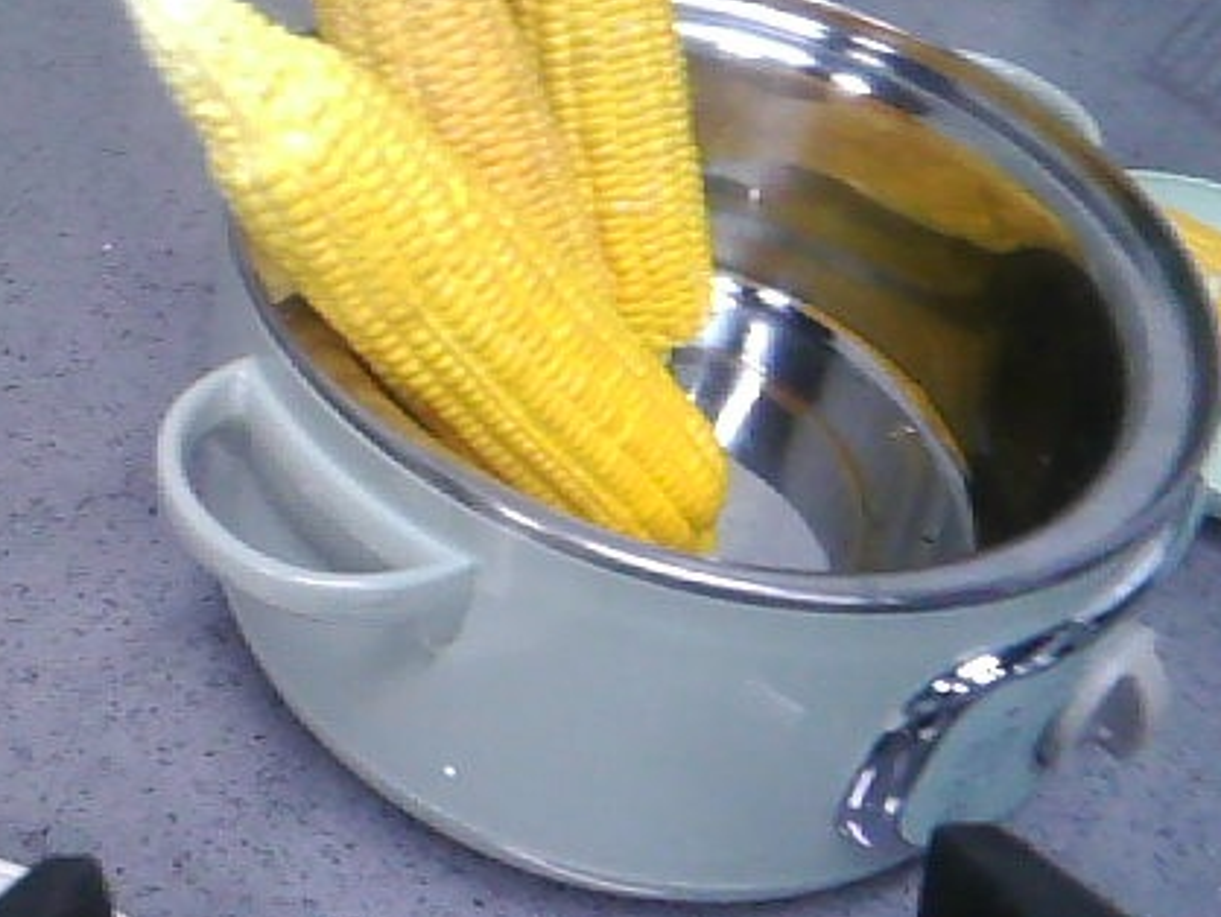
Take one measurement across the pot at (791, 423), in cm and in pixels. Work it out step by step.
Actual span ≈ 25.5 cm
Endpoints: (304, 722), (1148, 205)
Span in pixels = √((1148 - 304)² + (722 - 205)²) = 990 px
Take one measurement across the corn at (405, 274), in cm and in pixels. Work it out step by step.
Actual span ≈ 4.3 cm
Endpoints: (343, 335), (492, 191)
Span in pixels = √((492 - 343)² + (335 - 191)²) = 207 px
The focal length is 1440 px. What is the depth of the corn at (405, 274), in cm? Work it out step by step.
Depth = focal length · actual span / span in pixels = 1440 · 4.3 / 207 = 29.9 cm
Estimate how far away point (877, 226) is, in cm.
43.5
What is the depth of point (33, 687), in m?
0.394
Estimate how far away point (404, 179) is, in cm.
28.7
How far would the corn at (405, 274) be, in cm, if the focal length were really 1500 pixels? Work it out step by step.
Depth = focal length · actual span / span in pixels = 1500 · 4.3 / 207 = 31.2 cm
